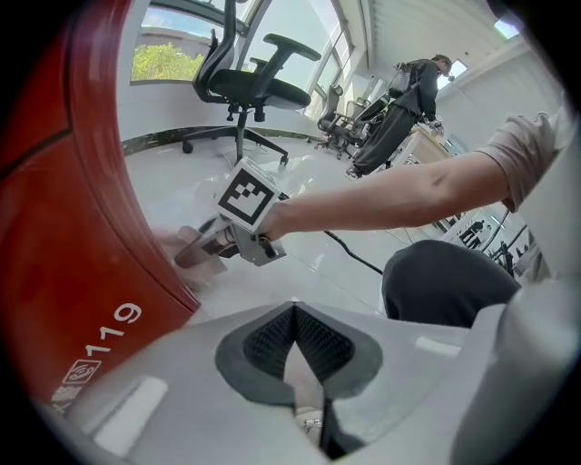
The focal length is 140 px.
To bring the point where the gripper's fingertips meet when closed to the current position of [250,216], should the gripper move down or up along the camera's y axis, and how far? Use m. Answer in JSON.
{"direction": "up", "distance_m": 0.076}

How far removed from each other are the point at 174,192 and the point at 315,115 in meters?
3.407

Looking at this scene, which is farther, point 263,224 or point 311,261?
point 311,261

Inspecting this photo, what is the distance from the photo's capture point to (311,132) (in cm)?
227.0

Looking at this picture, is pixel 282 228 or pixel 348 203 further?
pixel 282 228

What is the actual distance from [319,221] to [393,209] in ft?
0.367

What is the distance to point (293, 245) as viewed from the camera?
433 millimetres

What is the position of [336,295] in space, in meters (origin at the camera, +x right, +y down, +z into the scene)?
(0.127, 0.172, 0.360)

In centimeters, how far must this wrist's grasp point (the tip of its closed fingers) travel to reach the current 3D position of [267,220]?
13.1

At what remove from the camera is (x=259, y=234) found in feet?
0.714

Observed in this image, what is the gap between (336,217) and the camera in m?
0.200

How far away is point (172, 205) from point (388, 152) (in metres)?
1.525

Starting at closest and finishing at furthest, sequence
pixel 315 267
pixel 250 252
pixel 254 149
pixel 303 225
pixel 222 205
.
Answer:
pixel 222 205 → pixel 250 252 → pixel 303 225 → pixel 315 267 → pixel 254 149

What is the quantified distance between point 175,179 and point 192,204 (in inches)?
7.75

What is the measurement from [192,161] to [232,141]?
1.746 feet

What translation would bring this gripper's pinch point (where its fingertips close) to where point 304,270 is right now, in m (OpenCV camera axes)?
(0.029, 0.048, 0.276)

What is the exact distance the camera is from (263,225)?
20.6 cm

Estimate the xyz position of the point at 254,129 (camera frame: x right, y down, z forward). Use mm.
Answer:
(-390, -1115, 1210)

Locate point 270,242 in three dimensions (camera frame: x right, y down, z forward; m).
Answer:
(-0.036, 0.012, 0.236)

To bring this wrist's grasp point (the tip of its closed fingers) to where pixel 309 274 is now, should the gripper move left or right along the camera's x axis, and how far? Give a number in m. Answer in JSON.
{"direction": "right", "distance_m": 0.042}

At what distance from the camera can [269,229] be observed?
21.4 centimetres

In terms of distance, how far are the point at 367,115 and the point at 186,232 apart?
1549 millimetres

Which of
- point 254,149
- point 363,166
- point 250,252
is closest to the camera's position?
point 250,252

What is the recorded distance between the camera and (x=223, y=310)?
249 millimetres

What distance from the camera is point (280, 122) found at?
4.798ft

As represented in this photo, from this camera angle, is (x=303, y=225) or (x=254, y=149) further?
(x=254, y=149)

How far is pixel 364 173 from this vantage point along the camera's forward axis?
1180 millimetres
